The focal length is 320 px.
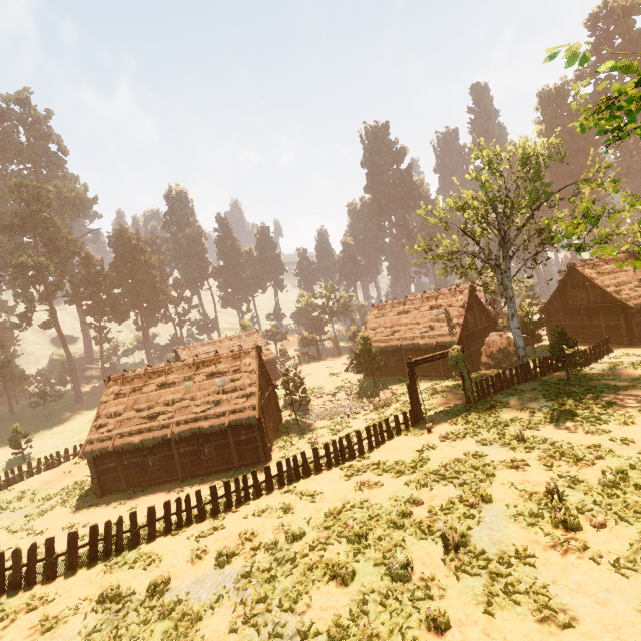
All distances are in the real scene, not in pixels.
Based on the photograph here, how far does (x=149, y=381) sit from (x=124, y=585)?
17.1 metres

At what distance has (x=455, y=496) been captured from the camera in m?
11.0

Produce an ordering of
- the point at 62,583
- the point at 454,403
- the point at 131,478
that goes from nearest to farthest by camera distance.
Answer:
the point at 62,583 < the point at 454,403 < the point at 131,478

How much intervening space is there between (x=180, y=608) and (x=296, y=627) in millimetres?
3789

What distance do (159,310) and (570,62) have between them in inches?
2919

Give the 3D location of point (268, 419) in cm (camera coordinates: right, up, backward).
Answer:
(-415, -795, -2581)

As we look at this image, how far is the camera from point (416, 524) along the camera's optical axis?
10.1 meters

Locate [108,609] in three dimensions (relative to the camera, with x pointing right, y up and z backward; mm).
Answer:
(-6165, -8410, -9328)

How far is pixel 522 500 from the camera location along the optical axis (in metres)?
10.1

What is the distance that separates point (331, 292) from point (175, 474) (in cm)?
4877

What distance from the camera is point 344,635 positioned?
23.3ft

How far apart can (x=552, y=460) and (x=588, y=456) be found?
1.17 metres

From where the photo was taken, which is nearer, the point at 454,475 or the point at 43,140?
the point at 454,475

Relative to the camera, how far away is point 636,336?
27531mm

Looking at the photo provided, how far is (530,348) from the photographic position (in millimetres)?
34656

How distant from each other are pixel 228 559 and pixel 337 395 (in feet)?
84.1

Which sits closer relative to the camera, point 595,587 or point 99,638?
point 595,587

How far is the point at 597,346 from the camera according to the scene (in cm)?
2630

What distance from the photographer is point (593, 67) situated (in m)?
64.8

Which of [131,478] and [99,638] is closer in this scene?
[99,638]

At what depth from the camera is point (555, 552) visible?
311 inches

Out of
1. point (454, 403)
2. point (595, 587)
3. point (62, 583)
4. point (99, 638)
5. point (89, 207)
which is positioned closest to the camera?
point (595, 587)

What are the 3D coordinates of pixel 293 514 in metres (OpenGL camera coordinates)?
(-1.02, -7.47, -12.36)
